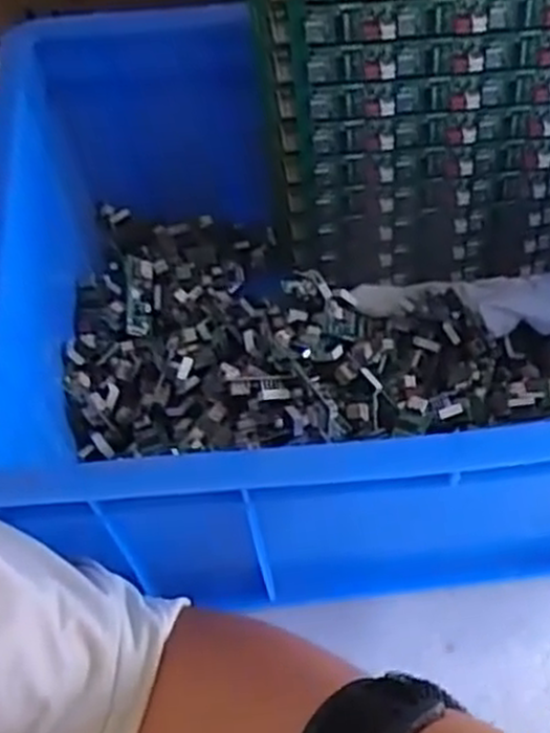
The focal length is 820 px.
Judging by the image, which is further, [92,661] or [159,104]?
[159,104]

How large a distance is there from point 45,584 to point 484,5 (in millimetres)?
288

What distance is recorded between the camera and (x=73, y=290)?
1.445 ft

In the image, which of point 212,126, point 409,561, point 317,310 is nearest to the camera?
point 409,561

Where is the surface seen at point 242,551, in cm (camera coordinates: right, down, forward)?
(-1.3, 7.3, 32.0)

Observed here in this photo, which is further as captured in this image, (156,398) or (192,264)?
(192,264)

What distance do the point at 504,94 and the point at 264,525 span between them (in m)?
0.230

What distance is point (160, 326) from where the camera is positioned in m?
0.441

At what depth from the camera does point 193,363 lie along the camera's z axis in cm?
40.5

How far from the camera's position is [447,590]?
36.3cm

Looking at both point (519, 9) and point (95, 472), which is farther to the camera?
point (519, 9)

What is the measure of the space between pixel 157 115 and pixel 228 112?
0.120 ft

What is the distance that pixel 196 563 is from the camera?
12.89 inches

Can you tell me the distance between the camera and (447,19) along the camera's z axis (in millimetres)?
372

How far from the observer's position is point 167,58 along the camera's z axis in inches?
17.16

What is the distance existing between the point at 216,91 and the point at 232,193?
0.189 ft

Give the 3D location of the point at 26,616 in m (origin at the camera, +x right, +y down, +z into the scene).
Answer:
(-0.077, 0.078, 0.255)

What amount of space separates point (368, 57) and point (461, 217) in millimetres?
93

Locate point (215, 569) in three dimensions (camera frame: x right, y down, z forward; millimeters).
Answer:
(-25, 84, 332)

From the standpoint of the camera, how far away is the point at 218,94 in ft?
1.457

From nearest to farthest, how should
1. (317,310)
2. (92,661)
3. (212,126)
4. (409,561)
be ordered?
(92,661) < (409,561) < (317,310) < (212,126)

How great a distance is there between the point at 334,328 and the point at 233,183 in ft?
0.383

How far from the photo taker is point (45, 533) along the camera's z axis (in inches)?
11.64
